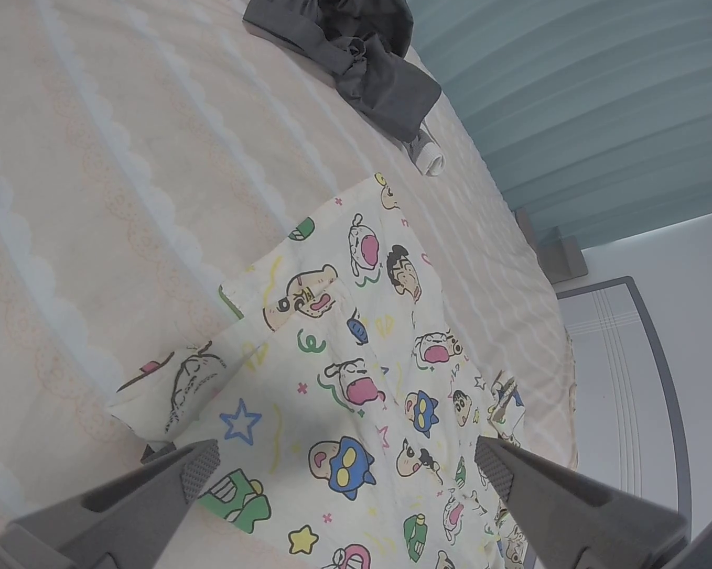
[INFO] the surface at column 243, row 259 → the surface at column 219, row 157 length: 3.2 inches
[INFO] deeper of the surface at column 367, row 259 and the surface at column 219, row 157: the surface at column 367, row 259
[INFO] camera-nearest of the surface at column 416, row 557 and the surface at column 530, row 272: the surface at column 416, row 557
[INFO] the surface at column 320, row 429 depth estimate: 6.4 inches
